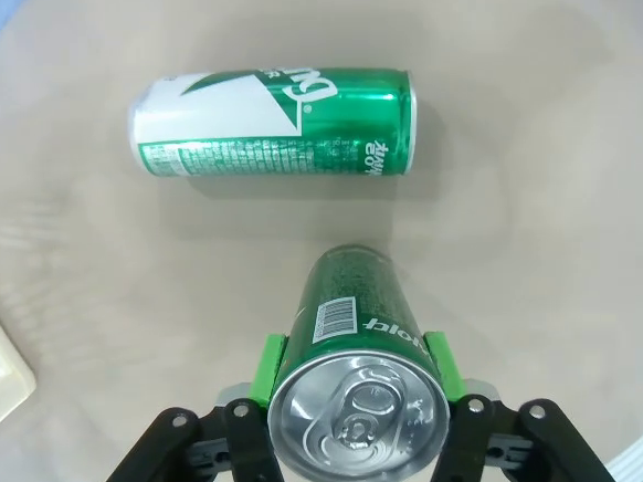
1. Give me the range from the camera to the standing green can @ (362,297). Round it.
approximately 0.14m
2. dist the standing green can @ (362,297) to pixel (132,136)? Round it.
approximately 0.13m
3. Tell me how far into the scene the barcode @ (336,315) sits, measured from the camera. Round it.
approximately 0.12m
